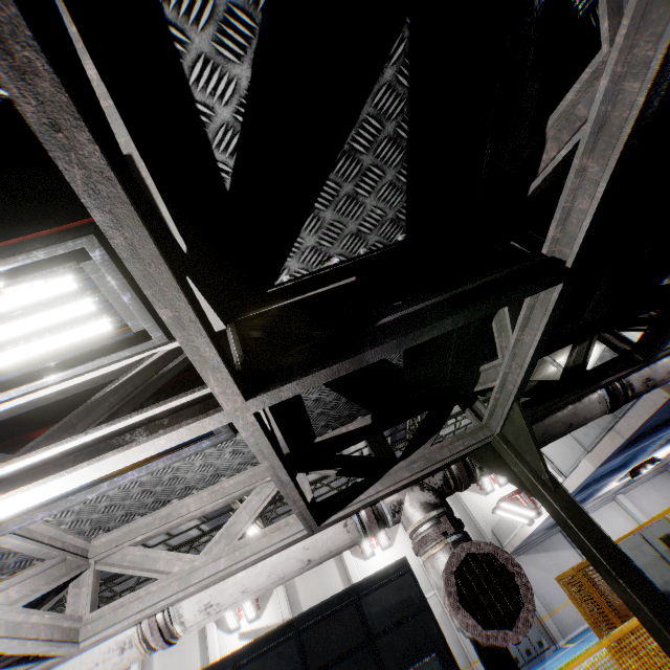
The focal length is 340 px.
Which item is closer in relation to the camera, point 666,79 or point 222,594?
point 666,79

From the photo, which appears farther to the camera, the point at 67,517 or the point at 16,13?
the point at 67,517

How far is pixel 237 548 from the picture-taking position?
295 cm

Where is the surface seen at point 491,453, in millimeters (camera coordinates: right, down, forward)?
(1526, 1158, 3266)

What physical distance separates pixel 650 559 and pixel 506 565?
6455 mm

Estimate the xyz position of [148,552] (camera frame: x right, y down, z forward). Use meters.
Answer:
(-1.69, 1.96, 3.02)

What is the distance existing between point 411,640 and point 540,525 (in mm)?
8375

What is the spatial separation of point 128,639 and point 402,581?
34.1ft

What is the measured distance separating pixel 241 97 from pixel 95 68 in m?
0.55

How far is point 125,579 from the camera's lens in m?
14.5

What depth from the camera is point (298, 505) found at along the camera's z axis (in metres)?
2.50

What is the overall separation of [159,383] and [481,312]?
1.77 m

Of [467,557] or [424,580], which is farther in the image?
[424,580]

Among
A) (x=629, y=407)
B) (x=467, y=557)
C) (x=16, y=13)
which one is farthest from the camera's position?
(x=629, y=407)

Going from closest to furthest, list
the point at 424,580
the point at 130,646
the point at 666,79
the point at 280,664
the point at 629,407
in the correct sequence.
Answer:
the point at 666,79 < the point at 130,646 < the point at 629,407 < the point at 280,664 < the point at 424,580

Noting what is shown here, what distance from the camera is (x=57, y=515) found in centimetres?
275

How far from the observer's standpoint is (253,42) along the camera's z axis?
4.55 ft

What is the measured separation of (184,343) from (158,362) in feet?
2.59

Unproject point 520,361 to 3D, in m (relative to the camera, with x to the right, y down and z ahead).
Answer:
(1.46, 0.21, 2.62)

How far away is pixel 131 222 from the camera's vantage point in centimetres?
91

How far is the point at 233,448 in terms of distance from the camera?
10.2 ft

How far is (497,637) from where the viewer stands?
218cm

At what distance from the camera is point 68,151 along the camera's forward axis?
2.53 ft
